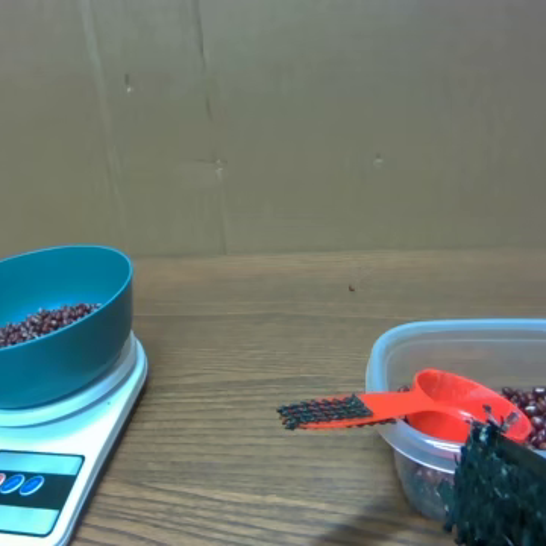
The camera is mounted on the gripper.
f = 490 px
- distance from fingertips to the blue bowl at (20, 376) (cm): 26.2
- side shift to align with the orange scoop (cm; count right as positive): +14.4
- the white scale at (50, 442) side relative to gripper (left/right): left
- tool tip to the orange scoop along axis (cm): 16.8
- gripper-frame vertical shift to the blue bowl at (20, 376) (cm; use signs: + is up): -12.4
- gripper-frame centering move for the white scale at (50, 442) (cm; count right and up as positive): (-12.1, -17.9)
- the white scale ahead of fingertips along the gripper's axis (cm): 18.8
